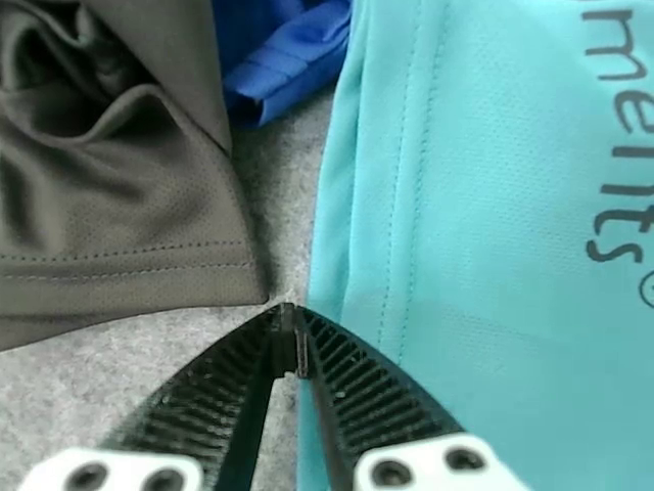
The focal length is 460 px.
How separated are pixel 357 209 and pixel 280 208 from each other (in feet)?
0.09

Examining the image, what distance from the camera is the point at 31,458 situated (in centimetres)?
14.7

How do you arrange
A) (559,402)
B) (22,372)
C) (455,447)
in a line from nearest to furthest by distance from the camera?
(455,447)
(559,402)
(22,372)

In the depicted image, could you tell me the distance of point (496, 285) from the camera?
0.12m

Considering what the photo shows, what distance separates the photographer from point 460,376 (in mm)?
122

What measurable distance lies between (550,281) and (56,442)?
0.15 metres

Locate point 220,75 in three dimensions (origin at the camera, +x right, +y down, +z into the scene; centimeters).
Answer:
(-2.2, -3.8, 10.7)

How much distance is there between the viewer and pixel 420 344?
0.12 metres

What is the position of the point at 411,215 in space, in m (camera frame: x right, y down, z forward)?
(0.024, -0.007, 0.117)

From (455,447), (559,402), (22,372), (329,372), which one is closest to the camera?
(455,447)

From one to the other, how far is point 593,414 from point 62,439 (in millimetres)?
153

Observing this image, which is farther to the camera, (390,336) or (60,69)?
(390,336)

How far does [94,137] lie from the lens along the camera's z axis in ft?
0.35

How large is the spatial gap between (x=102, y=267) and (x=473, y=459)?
0.10m

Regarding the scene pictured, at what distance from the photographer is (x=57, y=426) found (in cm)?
14.6

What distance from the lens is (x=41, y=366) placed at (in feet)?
0.48

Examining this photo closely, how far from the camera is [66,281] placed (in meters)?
0.13

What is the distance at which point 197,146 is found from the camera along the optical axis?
0.12m

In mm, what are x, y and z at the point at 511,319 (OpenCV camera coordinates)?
(50, 20, 119)

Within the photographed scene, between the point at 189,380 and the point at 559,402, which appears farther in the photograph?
the point at 559,402

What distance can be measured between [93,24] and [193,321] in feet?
0.27

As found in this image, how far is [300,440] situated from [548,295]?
0.08 m

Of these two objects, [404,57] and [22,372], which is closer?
[404,57]
